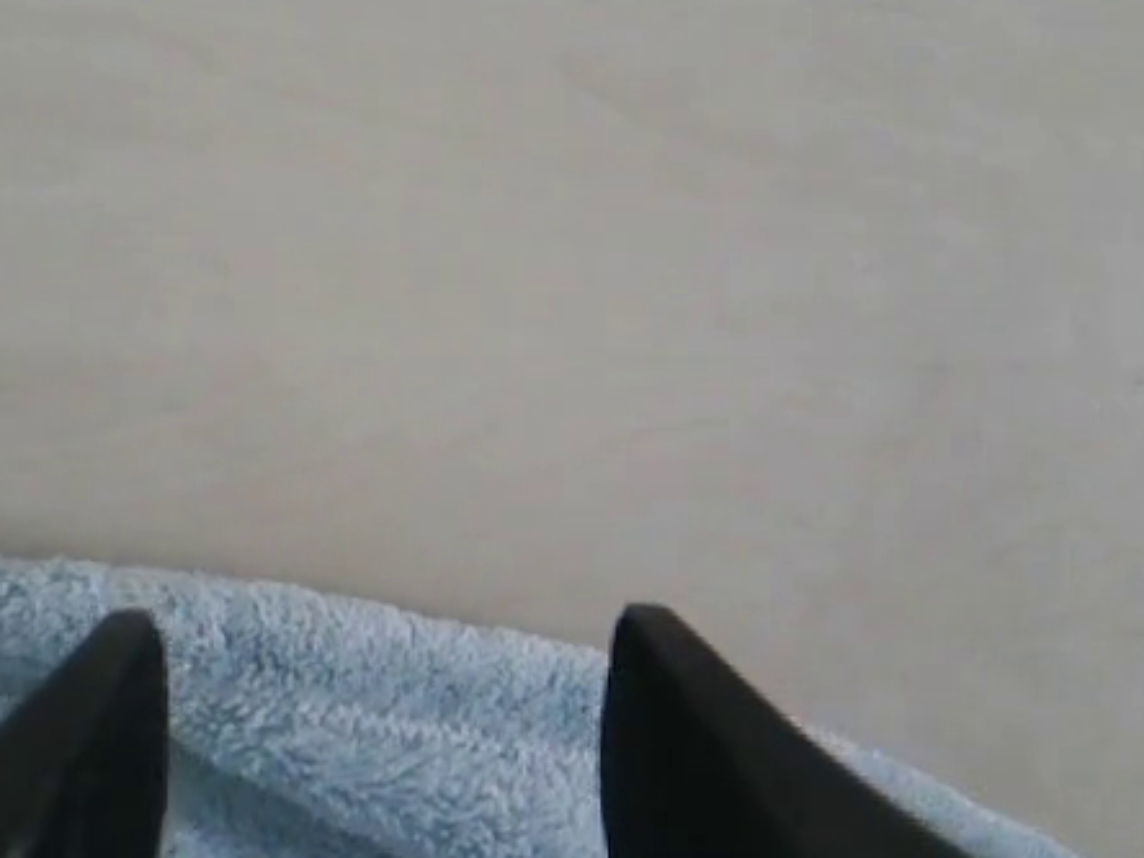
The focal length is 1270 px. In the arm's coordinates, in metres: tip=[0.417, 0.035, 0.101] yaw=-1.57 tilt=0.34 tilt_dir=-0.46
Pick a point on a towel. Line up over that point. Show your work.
Towel: pixel (385, 848)
Going straight down, the gripper lands at: (288, 507)
Gap right in the image ~ 0.016 m
Gap up in the image ~ -0.056 m
Image right, in the arm's axes = (cos(yaw), sin(yaw)) = (cos(-1.57), sin(-1.57)) = (0.001, -1.000)
Image up, in the arm's axes = (-sin(yaw), cos(yaw)) = (1.000, 0.001)
Move = gap right * image right + gap up * image up = 0.016 * (0.001, -1.000) + (-0.056) * (1.000, 0.001) = (-0.056, -0.016) m
Goal = tip + move = (0.417, 0.035) + (-0.056, -0.016) = (0.361, 0.019) m
Distance to move = sqrt((-0.056)**2 + (-0.016)**2) = 0.058 m
Lined up before the move (within 0.02 m)? 0.058 >= 0.02, so no
